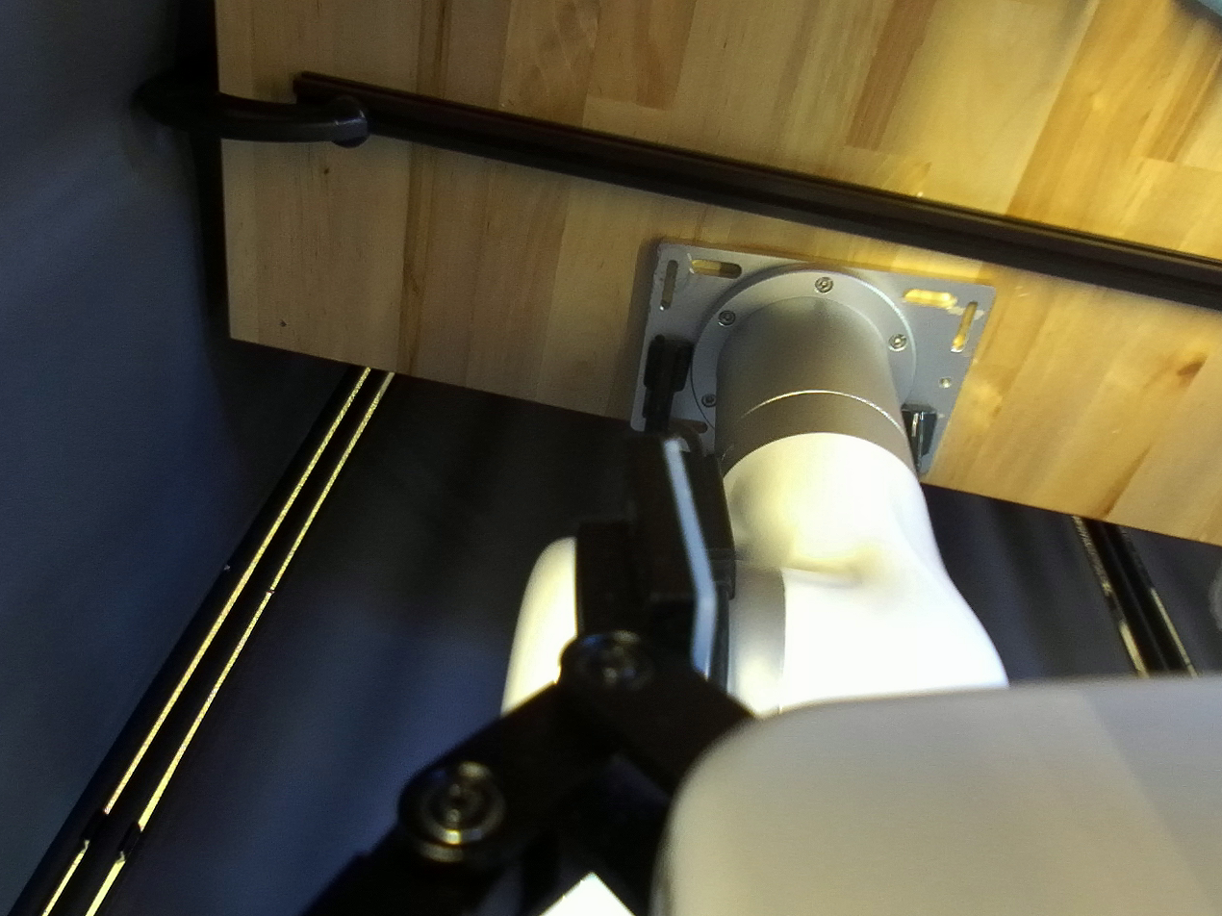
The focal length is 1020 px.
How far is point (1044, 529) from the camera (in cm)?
81.6
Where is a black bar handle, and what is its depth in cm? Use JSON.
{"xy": [191, 106], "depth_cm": 51.8}
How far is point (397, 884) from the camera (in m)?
0.090
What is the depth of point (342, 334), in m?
0.626
